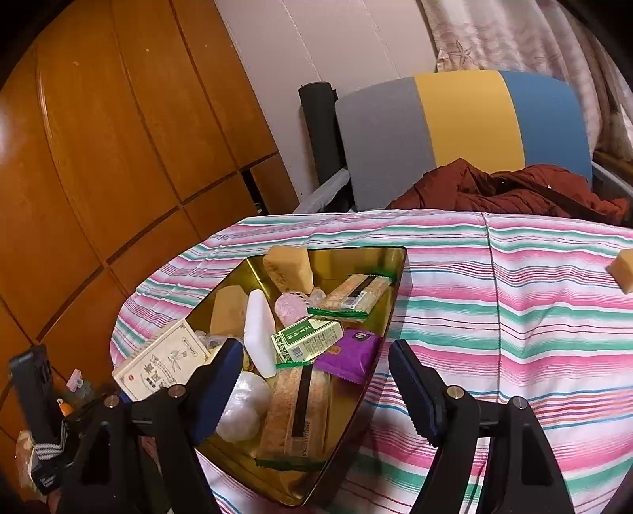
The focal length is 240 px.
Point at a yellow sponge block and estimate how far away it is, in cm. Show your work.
Position in the image: (287, 265)
Edge pixels: (265, 268), (311, 271)
Apparent size = √((311 − 265)² + (271 − 268)²) = 46 px
Physical size ≈ 6.5 cm
Depth = focal length × physical size / apparent size = 240 × 6.5 / 46 = 33.9 cm
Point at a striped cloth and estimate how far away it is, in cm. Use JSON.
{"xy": [513, 306], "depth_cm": 20.1}
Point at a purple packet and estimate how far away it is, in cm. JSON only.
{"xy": [348, 359], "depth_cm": 19.5}
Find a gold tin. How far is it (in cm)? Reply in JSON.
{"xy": [242, 468], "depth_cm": 16.3}
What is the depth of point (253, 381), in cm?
20.0
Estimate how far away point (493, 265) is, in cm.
25.2
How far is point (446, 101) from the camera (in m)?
0.63
